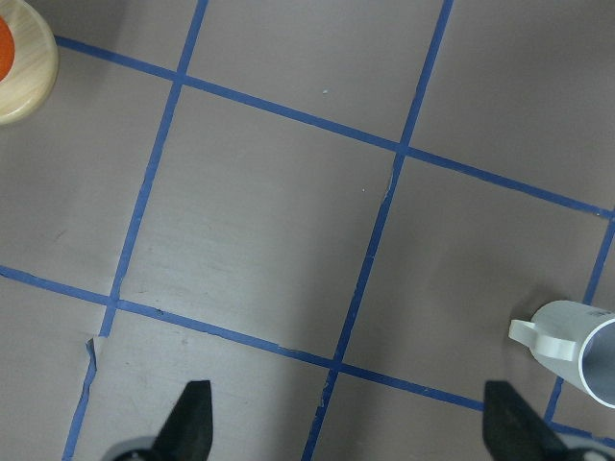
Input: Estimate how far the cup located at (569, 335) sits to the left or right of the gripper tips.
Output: 22.2 centimetres to the right
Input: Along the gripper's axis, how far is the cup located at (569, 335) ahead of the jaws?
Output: Approx. 24.2 centimetres
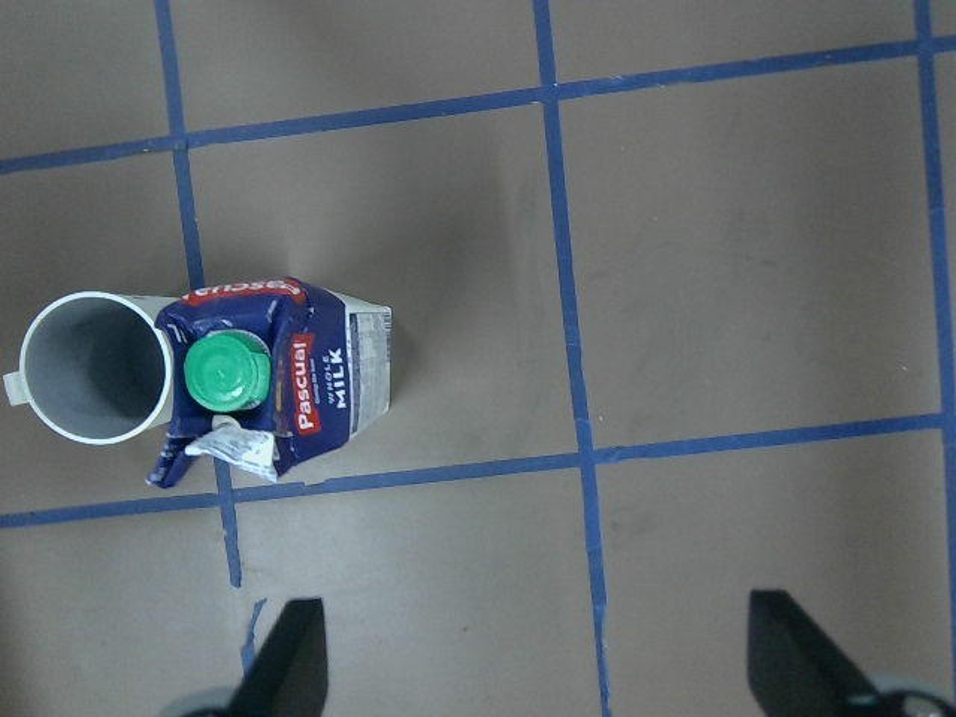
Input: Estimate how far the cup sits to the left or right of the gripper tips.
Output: 25.1 centimetres to the left
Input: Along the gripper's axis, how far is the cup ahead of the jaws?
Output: Approx. 27.0 centimetres
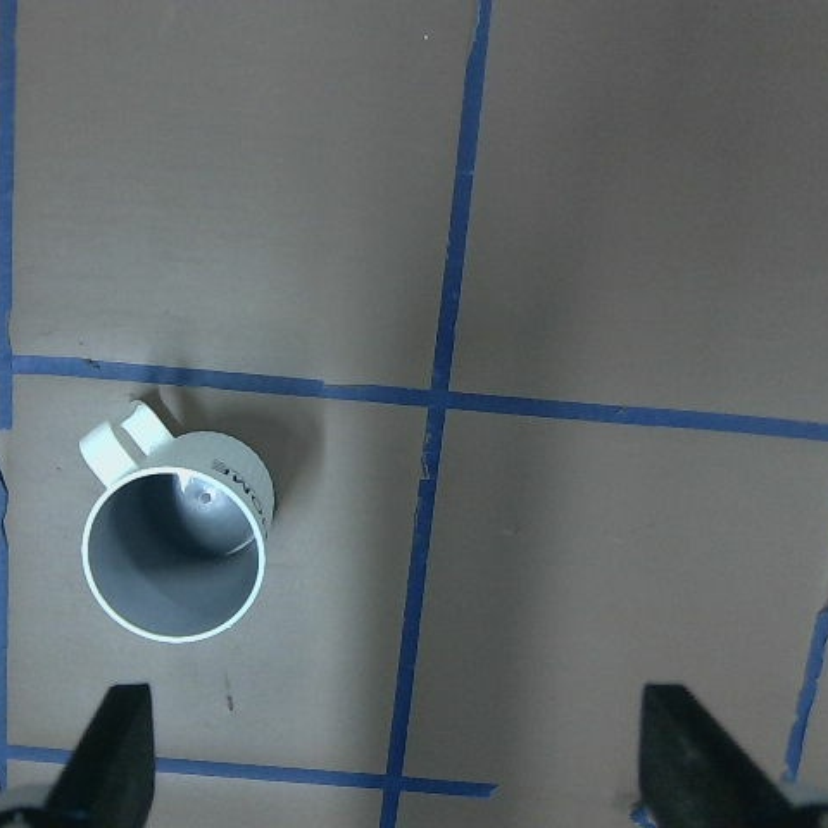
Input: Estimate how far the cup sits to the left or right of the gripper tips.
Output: 10.1 centimetres to the left
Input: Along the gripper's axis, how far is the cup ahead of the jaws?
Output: Approx. 29.1 centimetres
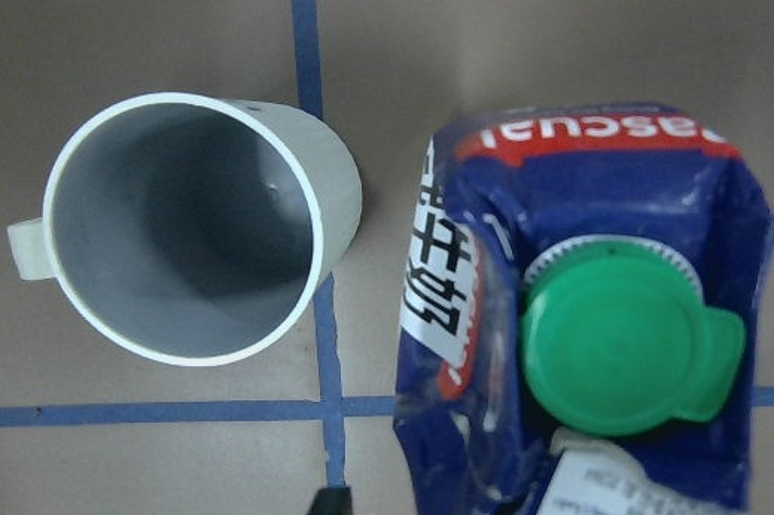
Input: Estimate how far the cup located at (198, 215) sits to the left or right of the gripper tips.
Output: 12.5 centimetres to the left
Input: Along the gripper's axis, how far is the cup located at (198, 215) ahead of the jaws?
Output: Approx. 14.5 centimetres
